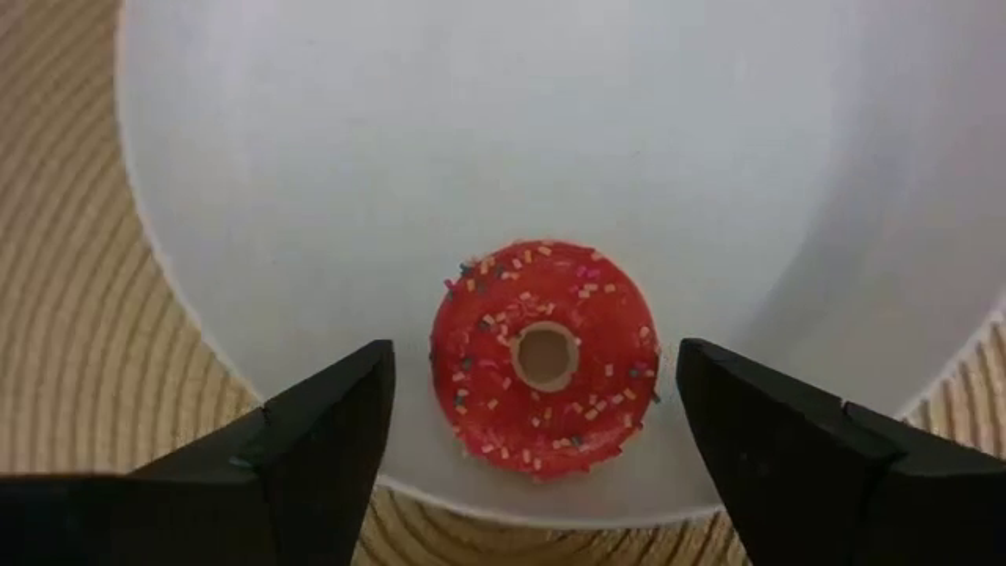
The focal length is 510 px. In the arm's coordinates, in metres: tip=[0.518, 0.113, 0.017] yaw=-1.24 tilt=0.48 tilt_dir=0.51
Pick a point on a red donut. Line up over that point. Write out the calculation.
Red donut: pixel (543, 296)
Where the gripper would land: (550, 370)
Gap right in the picture: about -0.001 m
Gap up in the picture: about 0.015 m
Picture right, in the arm's axes = (cos(yaw), sin(yaw)) = (cos(-1.24), sin(-1.24)) = (0.325, -0.946)
Picture up, in the arm's axes = (-sin(yaw), cos(yaw)) = (0.946, 0.325)
Move = gap right * picture right + gap up * picture up = -0.001 * (0.325, -0.946) + 0.015 * (0.946, 0.325) = (0.014, 0.006) m
Target = tip + move = (0.518, 0.113) + (0.014, 0.006) = (0.532, 0.119) m
Distance to move = sqrt(0.014^2 + 0.006^2) = 0.015 m
Lined up already (within 0.02 m)? 0.015 < 0.02, so yes
